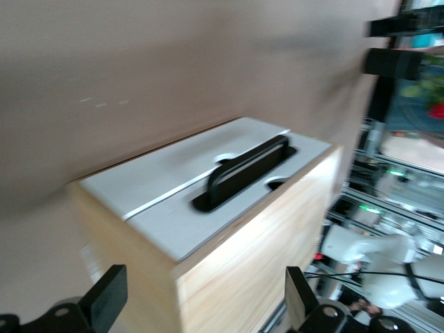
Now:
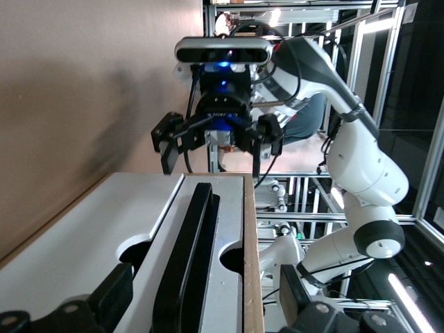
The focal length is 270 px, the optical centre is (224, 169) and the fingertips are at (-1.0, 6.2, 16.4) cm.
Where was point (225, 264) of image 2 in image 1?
[268, 186]
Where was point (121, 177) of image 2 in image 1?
[246, 120]
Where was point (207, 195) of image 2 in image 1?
[277, 142]
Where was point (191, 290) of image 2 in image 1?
[231, 186]
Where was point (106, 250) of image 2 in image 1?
[209, 155]
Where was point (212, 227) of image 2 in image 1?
[274, 164]
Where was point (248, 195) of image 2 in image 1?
[322, 157]
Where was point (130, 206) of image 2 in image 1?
[238, 138]
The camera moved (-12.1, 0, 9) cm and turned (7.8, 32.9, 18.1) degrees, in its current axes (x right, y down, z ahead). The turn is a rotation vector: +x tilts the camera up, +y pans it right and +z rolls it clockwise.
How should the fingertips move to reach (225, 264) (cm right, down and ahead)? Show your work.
In image 1: (268, 186)
Lens distortion: small
Without the rotation = (268, 186) rotated by (-7.8, -32.9, -18.1) degrees = (118, 237)
Parallax in x = 118 - 225 = -107 px
Pixels from centre = 118 - 224 = -106 px
Depth = (focal length * move right - pixels from centre * move ahead) / parallax = (270 * (-12.1) - (-106) * 9) / (-107) = (-3267 - (-954)) / (-107) = -2313 / (-107) = 21.6 cm
Right of the camera = (x - centre x) * depth / focal length = (225 - 224) * 21.6 / 270 = 0.1 cm
Down from the camera = (y - centre y) * depth / focal length = (264 - 169) * 21.6 / 270 = 7.6 cm
From the fingertips = (right, down, depth) - fingertips = (0.1, 7.6, 21.6) - (-1.0, 6.2, 16.4) = (1.1, 1.4, 5.2) cm
Would closing now pinch that exact spot? no
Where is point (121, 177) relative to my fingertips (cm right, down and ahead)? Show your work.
In image 1: (246, 120)
Lens distortion: small
Without the rotation = (246, 120) rotated by (-7.8, -32.9, -18.1) degrees = (69, 176)
Parallax in x = 69 - 121 = -52 px
Pixels from centre = 69 - 224 = -155 px
Depth = (focal length * move right - pixels from centre * move ahead) / parallax = (270 * (-12.1) - (-155) * 9) / (-52) = (-3267 - (-1395)) / (-52) = -1872 / (-52) = 36.0 cm
Right of the camera = (x - centre x) * depth / focal length = (121 - 224) * 36.0 / 270 = -13.7 cm
Down from the camera = (y - centre y) * depth / focal length = (177 - 169) * 36.0 / 270 = 1.1 cm
From the fingertips = (right, down, depth) - fingertips = (-13.7, 1.1, 36.0) - (-1.0, 6.2, 16.4) = (-12.7, -5.1, 19.6) cm
Would closing now pinch that exact spot? no
